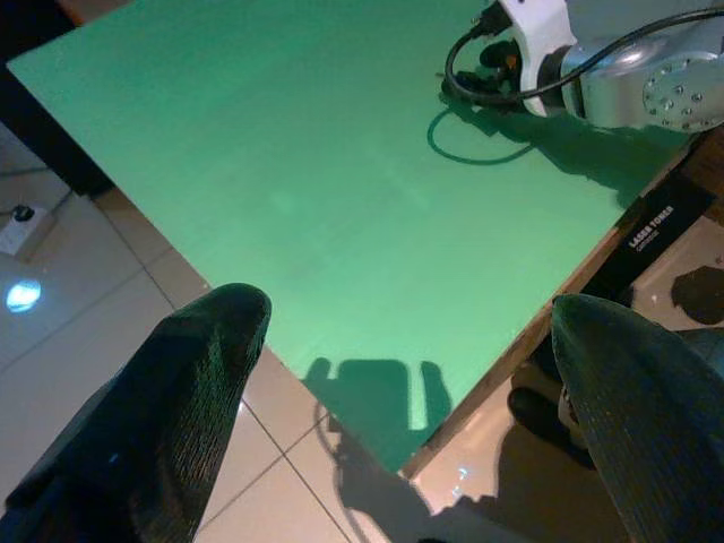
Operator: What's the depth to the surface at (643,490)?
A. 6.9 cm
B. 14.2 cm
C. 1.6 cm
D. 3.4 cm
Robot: A
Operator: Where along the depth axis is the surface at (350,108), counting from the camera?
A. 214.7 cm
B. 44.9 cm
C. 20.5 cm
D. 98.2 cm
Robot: B
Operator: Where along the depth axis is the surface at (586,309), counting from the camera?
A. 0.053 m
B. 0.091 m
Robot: B
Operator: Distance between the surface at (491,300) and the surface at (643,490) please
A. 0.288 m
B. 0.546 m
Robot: A
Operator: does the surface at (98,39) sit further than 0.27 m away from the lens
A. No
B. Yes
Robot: B
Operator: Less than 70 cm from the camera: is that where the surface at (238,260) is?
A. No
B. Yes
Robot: B
